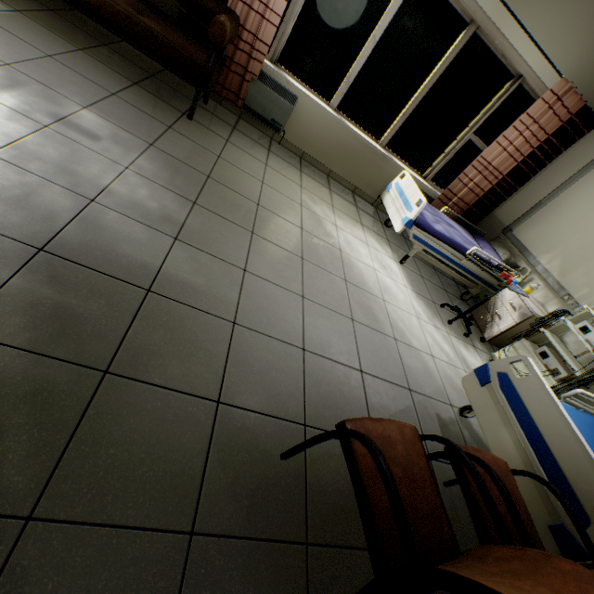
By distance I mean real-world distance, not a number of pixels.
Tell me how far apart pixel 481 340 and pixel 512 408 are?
7.31ft

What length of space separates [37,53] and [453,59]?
14.7ft

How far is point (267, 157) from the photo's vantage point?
376cm

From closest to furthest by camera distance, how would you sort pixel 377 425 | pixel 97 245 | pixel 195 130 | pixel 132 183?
pixel 377 425 < pixel 97 245 < pixel 132 183 < pixel 195 130

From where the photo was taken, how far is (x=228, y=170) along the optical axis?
297cm

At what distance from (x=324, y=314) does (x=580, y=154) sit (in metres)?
4.78

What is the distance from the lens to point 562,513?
4.87ft

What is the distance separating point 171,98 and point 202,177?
142 cm

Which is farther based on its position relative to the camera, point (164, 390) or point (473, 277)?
point (473, 277)

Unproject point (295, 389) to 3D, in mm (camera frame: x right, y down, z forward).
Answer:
(-8, 540, 1737)

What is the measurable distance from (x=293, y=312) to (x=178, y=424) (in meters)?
1.10

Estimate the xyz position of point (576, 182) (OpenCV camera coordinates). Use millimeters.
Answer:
(3890, -1593, 4129)

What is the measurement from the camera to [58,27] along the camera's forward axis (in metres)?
2.88

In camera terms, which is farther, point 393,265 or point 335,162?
point 335,162

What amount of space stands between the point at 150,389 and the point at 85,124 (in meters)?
2.10

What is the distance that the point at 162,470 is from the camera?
1.15 metres

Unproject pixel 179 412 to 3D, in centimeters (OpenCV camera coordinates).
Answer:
(-52, 51, 131)

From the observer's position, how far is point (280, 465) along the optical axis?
141 centimetres

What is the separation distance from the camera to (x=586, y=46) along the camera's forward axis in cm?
358

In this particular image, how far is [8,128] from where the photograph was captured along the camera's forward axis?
1.77 meters

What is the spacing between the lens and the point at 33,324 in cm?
121

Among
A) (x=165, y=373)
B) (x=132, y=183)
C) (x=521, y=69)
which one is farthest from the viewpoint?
(x=521, y=69)

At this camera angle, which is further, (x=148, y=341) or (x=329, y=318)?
(x=329, y=318)
